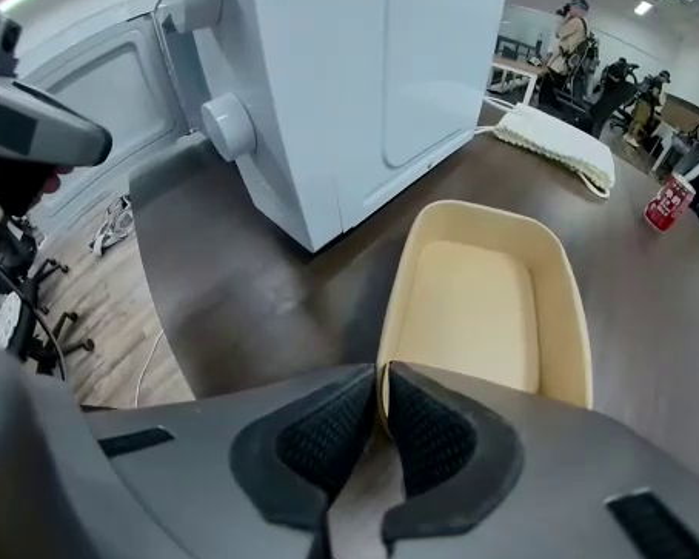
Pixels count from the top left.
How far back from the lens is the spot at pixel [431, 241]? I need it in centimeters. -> Estimated at 17.7 cm.
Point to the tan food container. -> [487, 297]
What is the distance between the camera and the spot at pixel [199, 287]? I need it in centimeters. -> About 19.4 cm.
